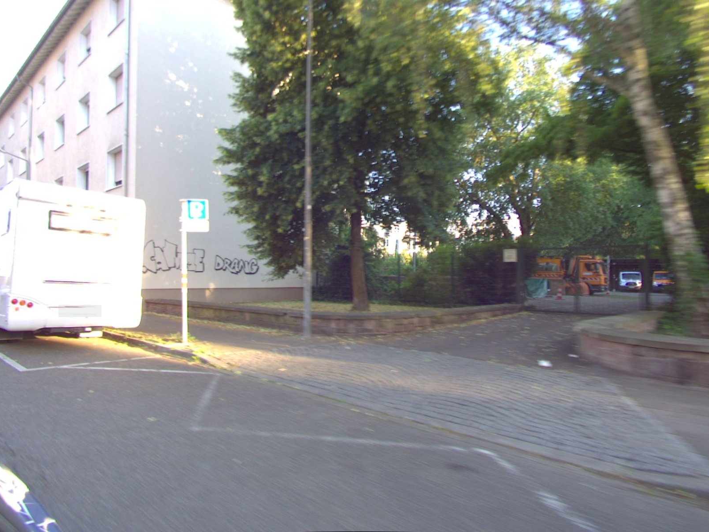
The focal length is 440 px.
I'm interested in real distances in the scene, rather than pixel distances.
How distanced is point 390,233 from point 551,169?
15.6m

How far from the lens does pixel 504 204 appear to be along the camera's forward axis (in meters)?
30.9

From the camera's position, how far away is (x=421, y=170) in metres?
11.7

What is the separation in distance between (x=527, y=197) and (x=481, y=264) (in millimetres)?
12416

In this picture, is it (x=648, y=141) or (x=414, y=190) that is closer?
(x=648, y=141)

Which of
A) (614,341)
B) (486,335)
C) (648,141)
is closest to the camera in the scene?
(614,341)

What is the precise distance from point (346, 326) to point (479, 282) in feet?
25.9

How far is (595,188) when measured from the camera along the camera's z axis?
2705 cm

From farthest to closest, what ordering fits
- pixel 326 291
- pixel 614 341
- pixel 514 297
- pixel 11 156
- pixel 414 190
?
pixel 11 156
pixel 326 291
pixel 514 297
pixel 414 190
pixel 614 341

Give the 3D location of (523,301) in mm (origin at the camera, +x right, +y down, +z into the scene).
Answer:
(5642, 1148, 14605)

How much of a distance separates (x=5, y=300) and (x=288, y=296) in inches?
526

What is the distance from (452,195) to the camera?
12.3 m

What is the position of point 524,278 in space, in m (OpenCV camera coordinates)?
(5.68, 0.40, 14.69)

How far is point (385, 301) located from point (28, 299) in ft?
43.1

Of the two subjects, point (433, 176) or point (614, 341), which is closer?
point (614, 341)

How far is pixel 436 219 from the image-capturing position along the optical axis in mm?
14181

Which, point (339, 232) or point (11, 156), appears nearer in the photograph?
point (339, 232)

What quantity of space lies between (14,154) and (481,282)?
32.6 m

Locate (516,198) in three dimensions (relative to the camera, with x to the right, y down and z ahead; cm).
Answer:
(1121, -457, 3049)

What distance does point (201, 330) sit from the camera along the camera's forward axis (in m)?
11.3

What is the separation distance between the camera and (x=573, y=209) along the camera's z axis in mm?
29513

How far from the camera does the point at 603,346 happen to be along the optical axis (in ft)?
20.9

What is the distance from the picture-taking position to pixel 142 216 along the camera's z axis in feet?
32.2
